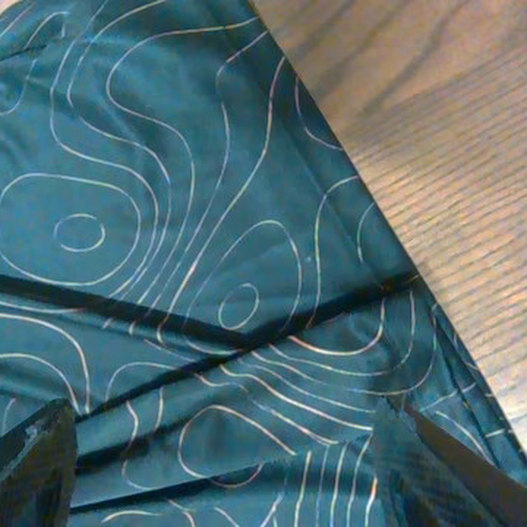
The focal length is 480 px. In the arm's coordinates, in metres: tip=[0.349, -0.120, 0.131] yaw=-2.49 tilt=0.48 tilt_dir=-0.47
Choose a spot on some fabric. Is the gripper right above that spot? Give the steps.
Fabric: at (103, 240)
Spot straight below the gripper: (285, 335)
Gap right in the picture ≈ -0.097 m
Gap up in the picture ≈ 0.046 m
Picture right, in the arm's axes = (cos(yaw), sin(yaw)) = (cos(-2.49), sin(-2.49)) = (-0.795, -0.606)
Picture up, in the arm's axes = (-sin(yaw), cos(yaw)) = (0.606, -0.795)
Move = gap right × picture right + gap up × picture up = -0.097 × (-0.795, -0.606) + 0.046 × (0.606, -0.795) = (0.105, 0.022) m
Target = tip + move = (0.349, -0.120) + (0.105, 0.022) = (0.454, -0.098) m
Length of the move = √(0.105² + 0.022²) = 0.107 m
Lined up (within 0.02 m)? 0.107 ≥ 0.02, so no
